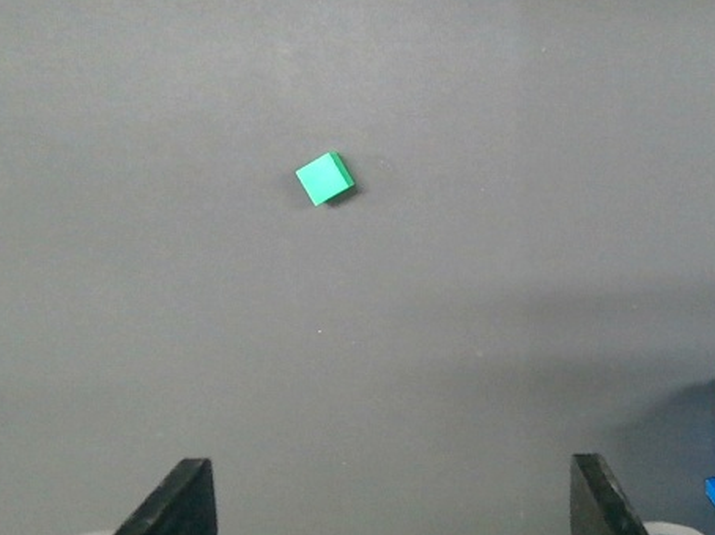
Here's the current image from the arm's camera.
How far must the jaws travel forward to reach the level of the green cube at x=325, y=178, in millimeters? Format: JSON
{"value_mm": 396}

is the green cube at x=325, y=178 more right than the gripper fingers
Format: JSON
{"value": false}

